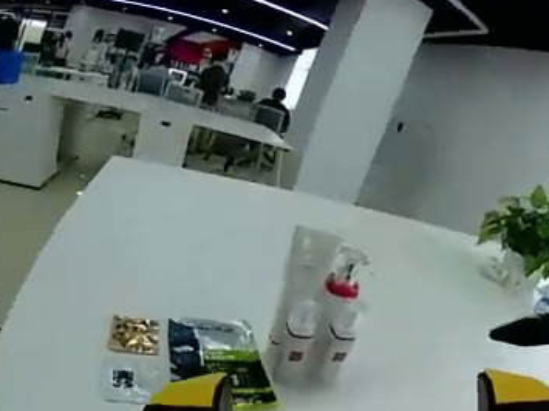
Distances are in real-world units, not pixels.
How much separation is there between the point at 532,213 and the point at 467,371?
771 millimetres

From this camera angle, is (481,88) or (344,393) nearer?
(344,393)

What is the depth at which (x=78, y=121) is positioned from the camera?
2.860m

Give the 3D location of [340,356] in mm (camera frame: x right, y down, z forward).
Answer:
(73, 180, 355)

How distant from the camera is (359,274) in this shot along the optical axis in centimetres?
71.6

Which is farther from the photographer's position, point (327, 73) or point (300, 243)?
point (327, 73)

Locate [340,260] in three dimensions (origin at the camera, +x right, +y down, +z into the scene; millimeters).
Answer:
(76, 63, 368)

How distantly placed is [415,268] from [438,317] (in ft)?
0.847

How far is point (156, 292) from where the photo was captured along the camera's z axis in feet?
1.500

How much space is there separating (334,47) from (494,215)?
7.653 feet

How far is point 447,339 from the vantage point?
52.7 cm

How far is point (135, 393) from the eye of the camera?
284 millimetres

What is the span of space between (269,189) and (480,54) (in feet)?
9.938

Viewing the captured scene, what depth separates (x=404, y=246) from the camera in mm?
1016

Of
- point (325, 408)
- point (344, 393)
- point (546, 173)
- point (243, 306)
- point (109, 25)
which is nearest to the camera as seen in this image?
point (325, 408)

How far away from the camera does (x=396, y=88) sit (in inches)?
109.64

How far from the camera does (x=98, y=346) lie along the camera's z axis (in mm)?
323

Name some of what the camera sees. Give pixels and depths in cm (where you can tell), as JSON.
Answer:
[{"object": "red collar", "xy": [342, 288], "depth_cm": 36.5}, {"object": "white table", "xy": [189, 229], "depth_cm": 68.5}, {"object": "small white bottle", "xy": [293, 340], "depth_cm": 33.7}, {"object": "potted plant", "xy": [532, 235], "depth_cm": 82.4}, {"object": "green-black packet", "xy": [228, 359], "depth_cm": 37.0}, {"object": "tall clear tube", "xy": [306, 272]}]
